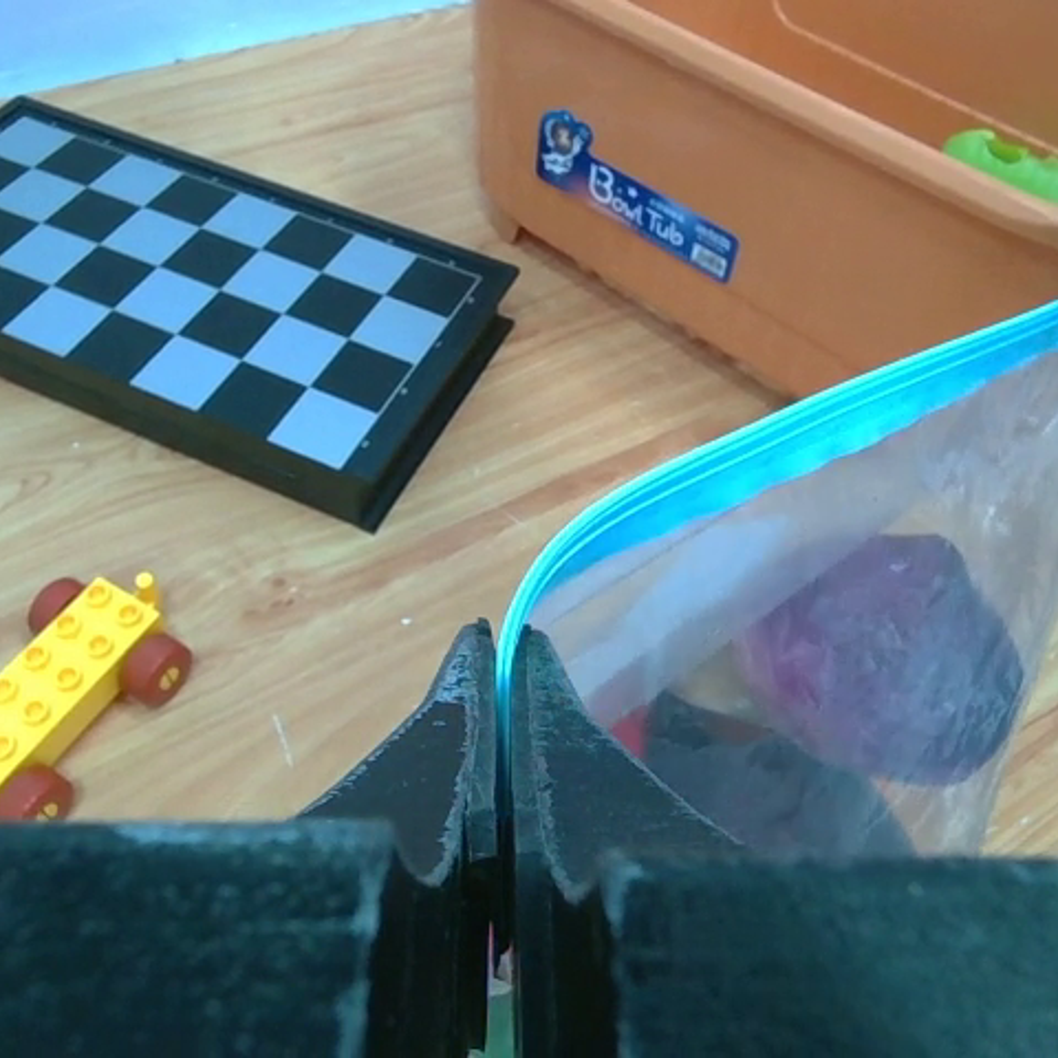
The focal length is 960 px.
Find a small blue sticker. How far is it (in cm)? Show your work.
Pixel: (571, 170)
Edge pixels: (540, 133), (728, 275)
Span in pixels = √((728 − 540)² + (275 − 133)²) = 236 px
Actual span ≈ 11.8 cm
Depth = focal length × actual span ÷ span in pixels = 960 × 11.8 ÷ 236 = 48.0 cm
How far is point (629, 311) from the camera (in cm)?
52.9
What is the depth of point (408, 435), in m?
0.415
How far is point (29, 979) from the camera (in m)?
0.031
